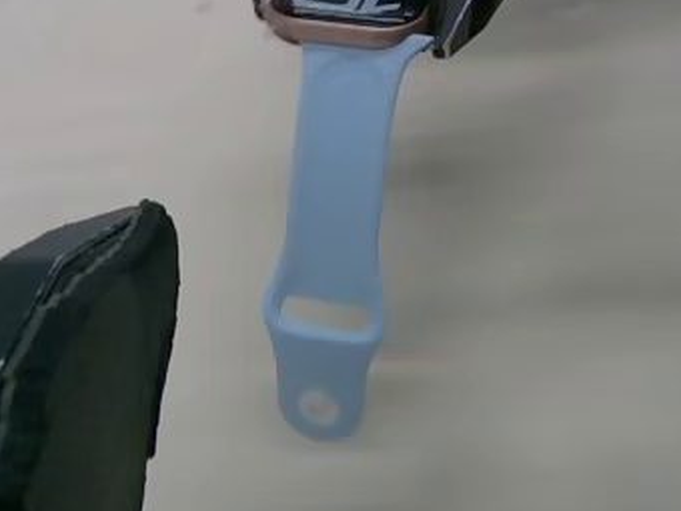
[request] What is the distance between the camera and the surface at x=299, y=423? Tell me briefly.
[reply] The surface at x=299, y=423 sits about 0.192 meters away.
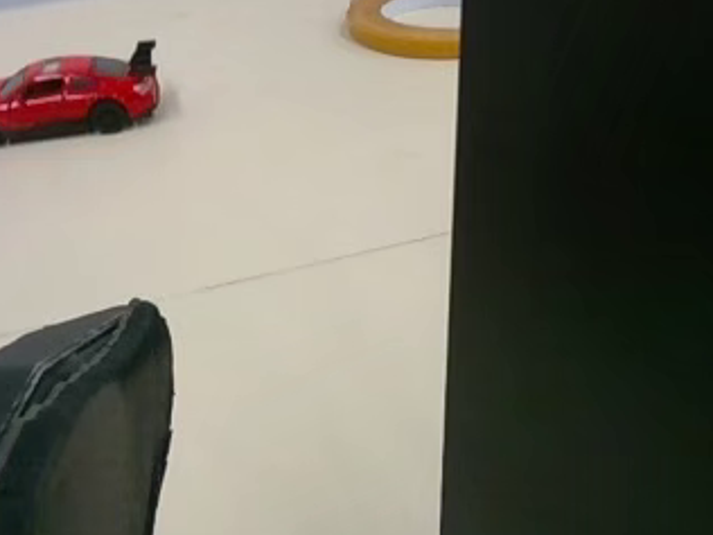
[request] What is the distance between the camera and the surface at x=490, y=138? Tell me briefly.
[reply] The surface at x=490, y=138 sits about 0.082 meters away.
